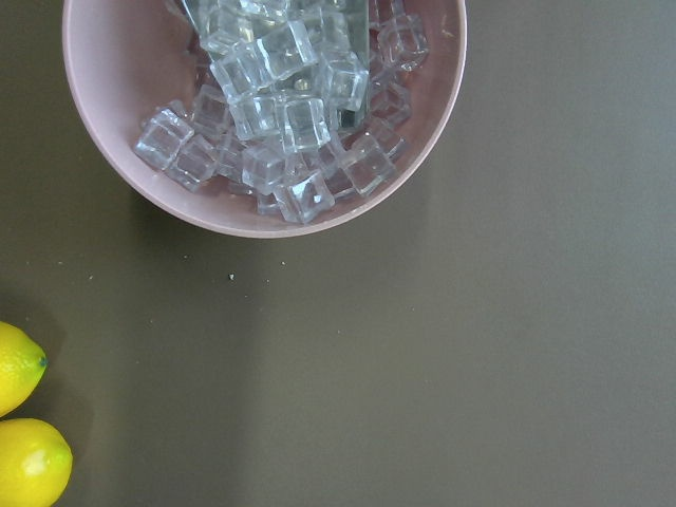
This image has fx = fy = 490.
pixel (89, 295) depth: 35 cm
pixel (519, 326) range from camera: 35 cm
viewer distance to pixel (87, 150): 34 cm
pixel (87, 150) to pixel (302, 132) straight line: 18 cm
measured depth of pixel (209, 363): 35 cm
